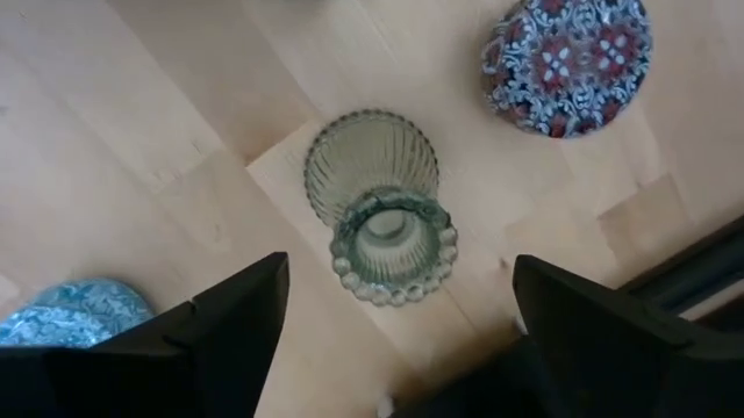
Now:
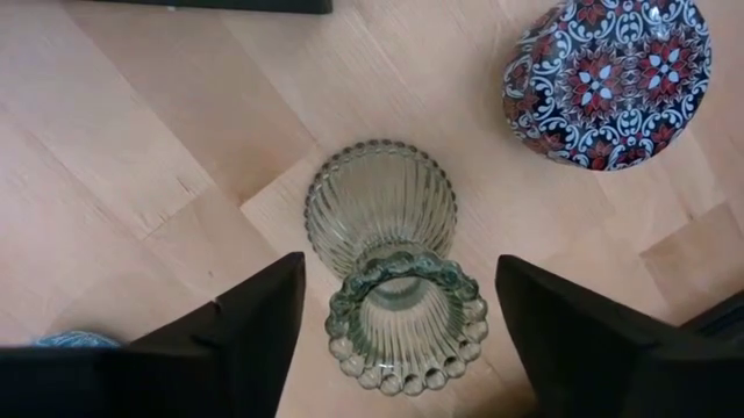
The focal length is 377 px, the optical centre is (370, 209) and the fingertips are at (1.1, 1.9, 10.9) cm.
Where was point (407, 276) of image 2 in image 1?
[395, 209]
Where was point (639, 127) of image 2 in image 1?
[592, 101]
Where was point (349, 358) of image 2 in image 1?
[348, 274]
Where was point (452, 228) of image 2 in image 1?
[434, 188]
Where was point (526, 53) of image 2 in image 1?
[499, 35]
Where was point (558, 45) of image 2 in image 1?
[525, 29]
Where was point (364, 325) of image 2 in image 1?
[360, 250]
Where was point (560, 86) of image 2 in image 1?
[526, 64]
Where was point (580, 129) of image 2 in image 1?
[542, 101]
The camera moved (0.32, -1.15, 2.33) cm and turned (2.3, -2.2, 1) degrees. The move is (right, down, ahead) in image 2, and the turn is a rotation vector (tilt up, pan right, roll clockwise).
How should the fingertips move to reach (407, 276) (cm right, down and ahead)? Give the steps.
In image 1: (395, 209)
Lens distortion: small
Without the rotation = (395, 209) rotated by (-2.3, 2.2, -1) degrees = (410, 224)
Disparity in y = 224 - 276 = -52 px
Pixels from centre = 224 - 209 = 15 px
Depth = (focal length * move down - pixels from centre * move ahead) / disparity = (377 * (-1.15) - 15 * 2.33) / (-52) = (-433.55 - 34.95) / (-52) = -468.5 / (-52) = 9.0 cm
Right of the camera = (x - centre x) * depth / focal length = (407 - 370) * 9.0 / 377 = 0.9 cm
Down from the camera = (y - centre y) * depth / focal length = (276 - 209) * 9.0 / 377 = 1.6 cm
From the fingertips = (right, down, depth) - fingertips = (0.9, 1.6, 9.0) - (1.1, 1.9, 10.9) = (-0.2, -0.3, -1.9) cm
Is that point where the fingertips would close? yes
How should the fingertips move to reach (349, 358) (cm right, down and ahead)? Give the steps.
In image 1: (348, 274)
Lens distortion: small
Without the rotation = (348, 274) rotated by (-2.3, 2.2, -1) degrees = (364, 290)
Disparity in y = 290 - 358 = -68 px
Pixels from centre = 290 - 209 = 81 px
Depth = (focal length * move down - pixels from centre * move ahead) / disparity = (377 * (-1.15) - 81 * 2.33) / (-68) = (-433.55 - 188.73) / (-68) = -622.28 / (-68) = 9.2 cm
Right of the camera = (x - centre x) * depth / focal length = (349 - 370) * 9.2 / 377 = -0.5 cm
Down from the camera = (y - centre y) * depth / focal length = (358 - 209) * 9.2 / 377 = 3.6 cm
From the fingertips = (right, down, depth) - fingertips = (-0.5, 3.6, 9.2) - (1.1, 1.9, 10.9) = (-1.6, 1.7, -1.7) cm
Is that point where the fingertips would close? maybe
